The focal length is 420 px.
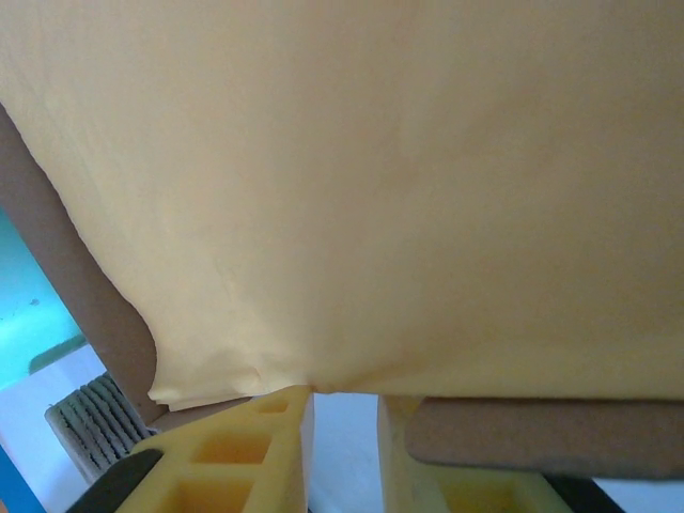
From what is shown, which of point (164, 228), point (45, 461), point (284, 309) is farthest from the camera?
point (45, 461)

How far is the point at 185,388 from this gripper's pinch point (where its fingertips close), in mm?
86

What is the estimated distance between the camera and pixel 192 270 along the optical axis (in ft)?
0.39

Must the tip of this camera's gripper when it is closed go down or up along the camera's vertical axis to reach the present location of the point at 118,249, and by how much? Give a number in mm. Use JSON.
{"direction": "up", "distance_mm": 36}

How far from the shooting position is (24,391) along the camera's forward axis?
2.076 feet

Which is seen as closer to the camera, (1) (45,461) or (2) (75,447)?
(2) (75,447)

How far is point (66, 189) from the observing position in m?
0.16

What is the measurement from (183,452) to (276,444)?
0.046 feet

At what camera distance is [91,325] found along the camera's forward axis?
176mm

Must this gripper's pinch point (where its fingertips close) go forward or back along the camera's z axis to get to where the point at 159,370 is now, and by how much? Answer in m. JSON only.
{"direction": "forward", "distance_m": 0.073}

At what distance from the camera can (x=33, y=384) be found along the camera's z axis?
0.64m

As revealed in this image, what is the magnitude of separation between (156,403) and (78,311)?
0.05 meters

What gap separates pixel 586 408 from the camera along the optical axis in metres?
0.06

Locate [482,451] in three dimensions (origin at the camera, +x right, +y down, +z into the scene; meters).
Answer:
(0.022, 0.030, 0.065)

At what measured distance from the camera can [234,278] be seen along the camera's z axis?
10.4 centimetres

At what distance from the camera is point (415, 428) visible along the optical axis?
0.232ft

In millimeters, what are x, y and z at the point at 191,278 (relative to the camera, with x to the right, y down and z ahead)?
(-42, 6, 120)

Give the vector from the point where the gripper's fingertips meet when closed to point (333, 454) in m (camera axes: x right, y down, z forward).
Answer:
(-0.004, 0.059, 0.102)

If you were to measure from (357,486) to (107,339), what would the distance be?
0.428ft

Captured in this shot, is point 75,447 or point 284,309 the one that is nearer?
point 284,309

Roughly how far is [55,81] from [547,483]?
15.8 centimetres

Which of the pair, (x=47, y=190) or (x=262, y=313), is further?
(x=47, y=190)

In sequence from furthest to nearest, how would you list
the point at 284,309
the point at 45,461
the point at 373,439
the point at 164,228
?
1. the point at 45,461
2. the point at 373,439
3. the point at 164,228
4. the point at 284,309

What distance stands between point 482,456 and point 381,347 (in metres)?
0.03

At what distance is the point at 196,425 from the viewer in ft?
0.23

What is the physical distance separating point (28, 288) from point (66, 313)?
2.1cm

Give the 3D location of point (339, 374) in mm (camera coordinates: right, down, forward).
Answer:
(0, 26, 91)
